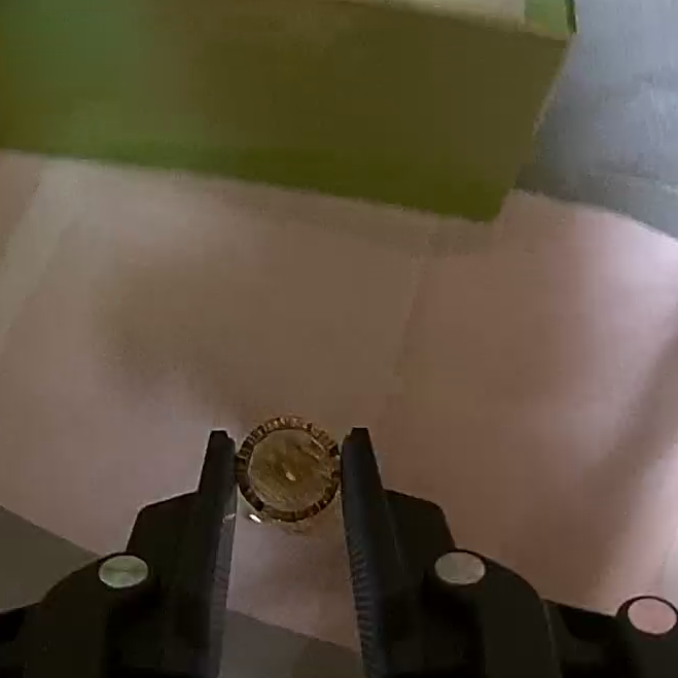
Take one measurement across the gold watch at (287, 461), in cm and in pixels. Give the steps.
Real span ≈ 2.3 cm
Edge pixels: (285, 417), (291, 525)
Span in pixels = √((291 - 285)² + (525 - 417)²) = 108 px
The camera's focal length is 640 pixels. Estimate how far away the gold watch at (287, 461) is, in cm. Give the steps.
Depth = focal length · real span / span in pixels = 640 · 2.3 / 108 = 13.6 cm
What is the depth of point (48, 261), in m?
0.17
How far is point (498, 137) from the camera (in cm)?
13.7
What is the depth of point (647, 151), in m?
0.18
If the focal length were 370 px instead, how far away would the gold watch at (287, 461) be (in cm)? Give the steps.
Depth = focal length · real span / span in pixels = 370 · 2.3 / 108 = 7.9 cm
